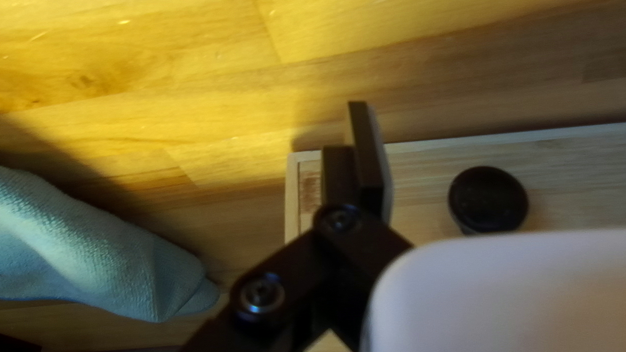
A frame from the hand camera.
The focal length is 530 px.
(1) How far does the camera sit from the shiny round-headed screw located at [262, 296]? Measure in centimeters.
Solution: Around 9.3 centimeters.
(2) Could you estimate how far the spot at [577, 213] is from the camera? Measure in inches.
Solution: Around 8.9 inches.
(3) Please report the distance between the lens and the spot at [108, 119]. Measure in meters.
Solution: Around 0.236 meters.
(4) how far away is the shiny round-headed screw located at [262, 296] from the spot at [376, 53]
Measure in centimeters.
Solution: Around 13.5 centimeters.
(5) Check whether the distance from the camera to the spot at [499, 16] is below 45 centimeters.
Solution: Yes.
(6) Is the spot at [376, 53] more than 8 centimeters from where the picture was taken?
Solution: Yes.
